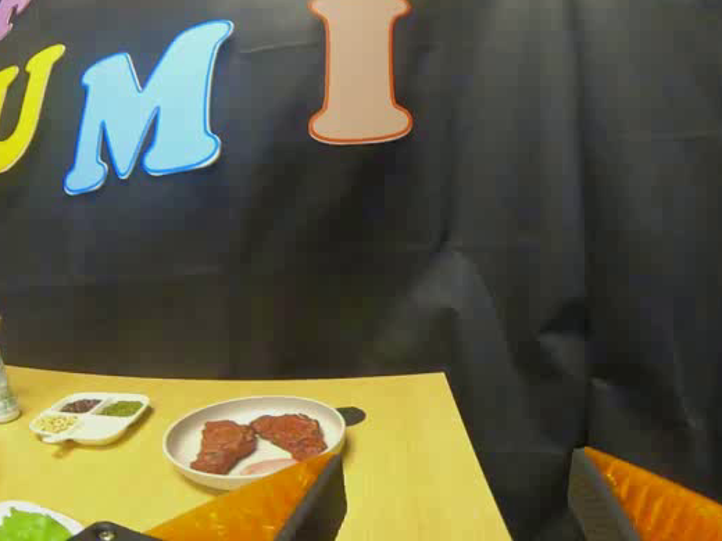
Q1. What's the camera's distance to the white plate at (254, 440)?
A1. 45.1 centimetres

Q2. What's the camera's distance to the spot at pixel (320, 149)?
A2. 65.8 centimetres

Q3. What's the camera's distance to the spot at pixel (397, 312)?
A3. 68.6 centimetres

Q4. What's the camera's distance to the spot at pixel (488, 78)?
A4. 61.8 centimetres

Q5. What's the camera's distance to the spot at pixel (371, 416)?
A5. 52.8 centimetres

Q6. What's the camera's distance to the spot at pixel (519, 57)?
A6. 60.0 centimetres

